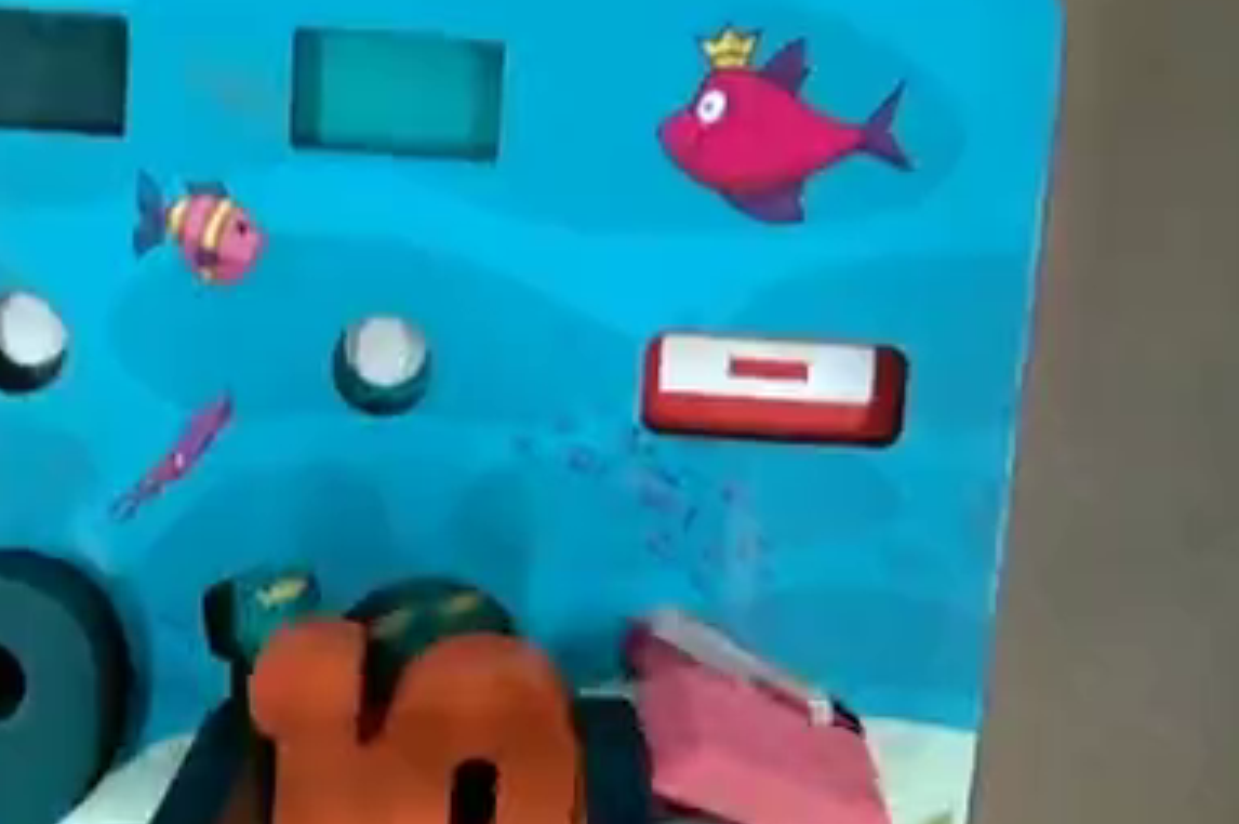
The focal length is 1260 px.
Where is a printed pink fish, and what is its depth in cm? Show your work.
Pixel: (205, 222)
Edges: (137, 225), (263, 238)
Apparent size = √((263 - 137)² + (238 - 225)²) = 127 px
Real size ≈ 1.5 cm
Distance from the camera = focal length · real size / apparent size = 1260 · 1.5 / 127 = 14.9 cm
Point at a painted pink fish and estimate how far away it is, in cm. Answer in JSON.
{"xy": [744, 141], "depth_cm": 15.6}
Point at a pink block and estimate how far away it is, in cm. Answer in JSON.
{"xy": [737, 751], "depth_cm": 15.7}
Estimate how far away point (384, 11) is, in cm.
15.2
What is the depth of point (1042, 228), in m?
0.162
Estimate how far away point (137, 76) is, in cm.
15.2
